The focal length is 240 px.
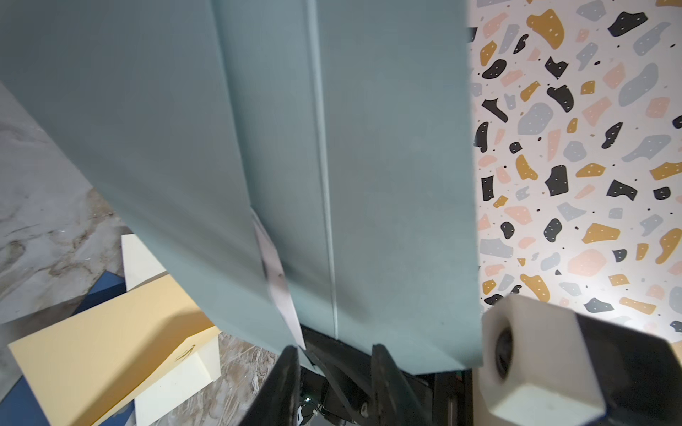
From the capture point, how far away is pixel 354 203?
57 mm

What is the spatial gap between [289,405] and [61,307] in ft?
1.015

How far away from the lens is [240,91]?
49 mm

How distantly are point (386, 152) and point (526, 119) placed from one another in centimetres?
61.1

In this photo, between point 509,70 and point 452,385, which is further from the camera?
point 509,70

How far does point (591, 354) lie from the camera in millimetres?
71

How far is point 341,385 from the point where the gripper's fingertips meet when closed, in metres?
0.055

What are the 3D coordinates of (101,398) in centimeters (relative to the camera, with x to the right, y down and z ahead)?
(-24.5, 17.2, 24.8)

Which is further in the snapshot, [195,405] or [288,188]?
[195,405]

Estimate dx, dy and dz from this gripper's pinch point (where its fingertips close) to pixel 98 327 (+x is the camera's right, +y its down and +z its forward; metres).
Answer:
(-0.249, 0.053, 0.154)

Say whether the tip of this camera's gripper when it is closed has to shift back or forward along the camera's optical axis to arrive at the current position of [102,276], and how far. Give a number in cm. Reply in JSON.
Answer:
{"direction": "forward", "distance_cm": 16.8}

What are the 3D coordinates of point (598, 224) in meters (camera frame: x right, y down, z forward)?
(0.522, 0.004, 0.475)

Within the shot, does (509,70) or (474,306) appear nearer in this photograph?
(474,306)

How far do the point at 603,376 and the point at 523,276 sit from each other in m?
0.613

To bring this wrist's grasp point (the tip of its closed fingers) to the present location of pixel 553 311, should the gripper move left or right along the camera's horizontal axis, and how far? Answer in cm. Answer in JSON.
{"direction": "right", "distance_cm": 7.3}

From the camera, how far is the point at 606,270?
486 millimetres

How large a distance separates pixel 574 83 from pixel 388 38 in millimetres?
634

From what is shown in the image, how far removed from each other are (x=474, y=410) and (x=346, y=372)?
0.068m

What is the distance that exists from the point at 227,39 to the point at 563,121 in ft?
2.103

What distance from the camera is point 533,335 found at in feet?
0.247

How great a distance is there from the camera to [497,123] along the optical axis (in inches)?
20.16

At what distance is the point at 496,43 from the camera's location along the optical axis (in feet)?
1.581

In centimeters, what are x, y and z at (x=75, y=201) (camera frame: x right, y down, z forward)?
(-26.8, -2.1, 24.5)

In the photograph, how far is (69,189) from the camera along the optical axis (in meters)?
0.242

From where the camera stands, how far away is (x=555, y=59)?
1.472 feet

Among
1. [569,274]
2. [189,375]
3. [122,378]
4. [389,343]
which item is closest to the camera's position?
[389,343]

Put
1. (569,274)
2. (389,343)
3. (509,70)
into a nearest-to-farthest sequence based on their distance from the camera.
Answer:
1. (389,343)
2. (509,70)
3. (569,274)
